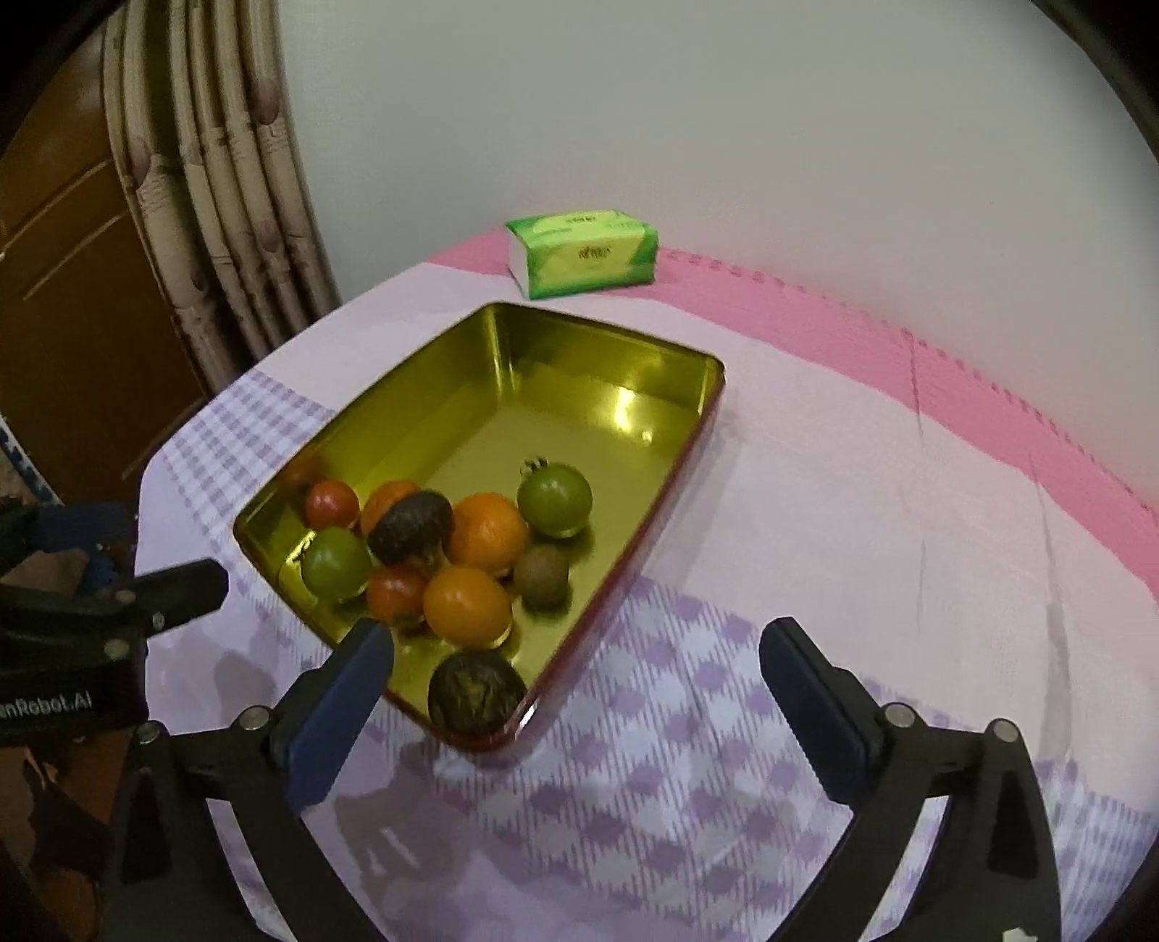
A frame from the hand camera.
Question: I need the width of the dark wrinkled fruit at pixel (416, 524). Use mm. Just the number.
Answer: 26

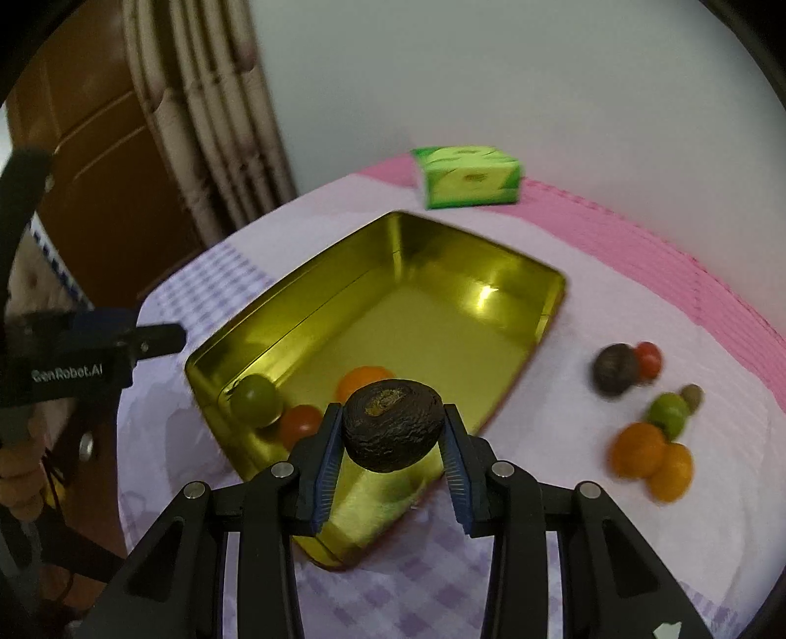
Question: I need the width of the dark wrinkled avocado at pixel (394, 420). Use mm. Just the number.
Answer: 36

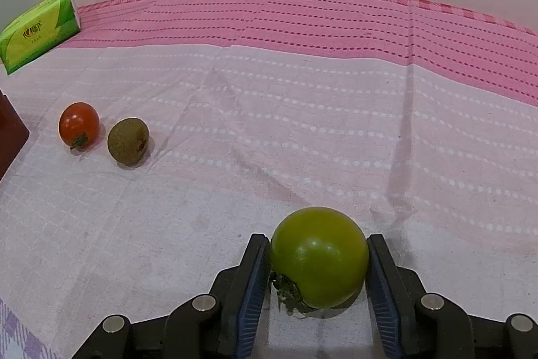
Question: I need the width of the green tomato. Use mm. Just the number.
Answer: 32

